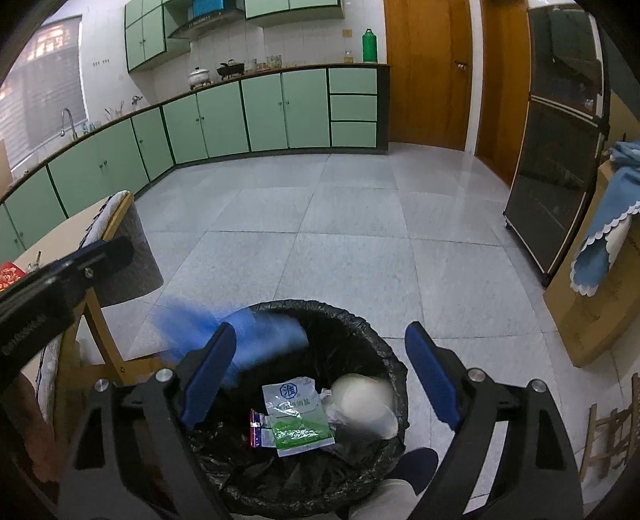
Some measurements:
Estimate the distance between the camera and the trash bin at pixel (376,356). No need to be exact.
32cm

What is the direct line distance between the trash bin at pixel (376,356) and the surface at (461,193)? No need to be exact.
137cm

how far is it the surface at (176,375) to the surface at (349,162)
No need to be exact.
181cm

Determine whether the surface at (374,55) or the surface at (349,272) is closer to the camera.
The surface at (349,272)

